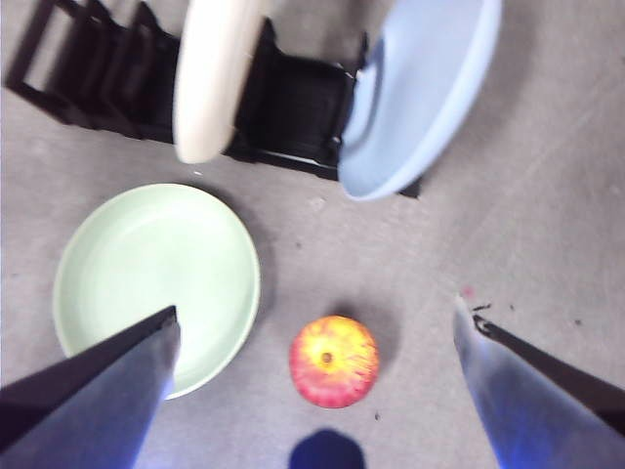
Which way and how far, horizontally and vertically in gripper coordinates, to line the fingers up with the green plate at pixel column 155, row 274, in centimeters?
left by 16.1 cm; down by 12.2 cm
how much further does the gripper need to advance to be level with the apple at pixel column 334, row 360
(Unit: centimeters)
around 16.0 cm
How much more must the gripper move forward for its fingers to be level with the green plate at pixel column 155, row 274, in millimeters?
around 275 mm
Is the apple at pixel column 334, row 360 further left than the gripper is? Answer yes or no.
no
